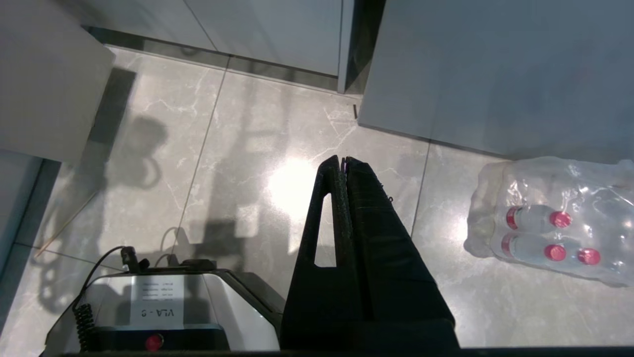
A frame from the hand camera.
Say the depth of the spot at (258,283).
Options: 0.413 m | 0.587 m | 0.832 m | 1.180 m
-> 0.832 m
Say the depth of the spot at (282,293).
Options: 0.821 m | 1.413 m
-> 0.821 m
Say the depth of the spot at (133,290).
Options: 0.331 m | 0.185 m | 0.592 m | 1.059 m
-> 0.592 m
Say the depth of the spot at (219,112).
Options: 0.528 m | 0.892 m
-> 0.892 m
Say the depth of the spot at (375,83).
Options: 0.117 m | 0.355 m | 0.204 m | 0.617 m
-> 0.617 m
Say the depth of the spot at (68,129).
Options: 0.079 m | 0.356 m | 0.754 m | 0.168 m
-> 0.754 m
